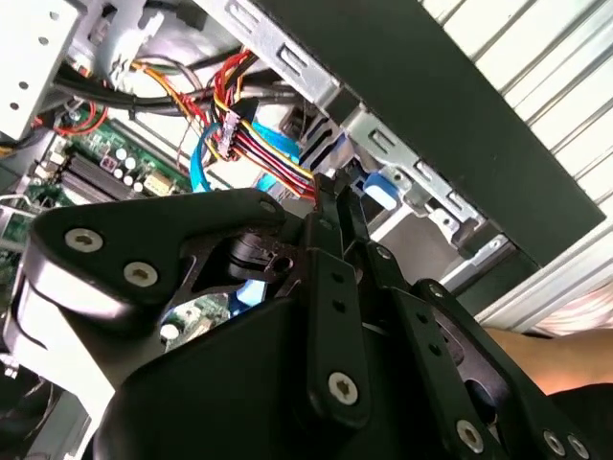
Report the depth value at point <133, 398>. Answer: Approx. 5.5 cm.
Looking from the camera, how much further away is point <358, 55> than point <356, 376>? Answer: Approx. 6.4 cm.
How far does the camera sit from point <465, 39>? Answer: Approx. 29.0 cm.
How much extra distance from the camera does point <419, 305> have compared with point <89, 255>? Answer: Approx. 3.1 cm.
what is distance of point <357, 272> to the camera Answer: Approx. 12.3 cm.
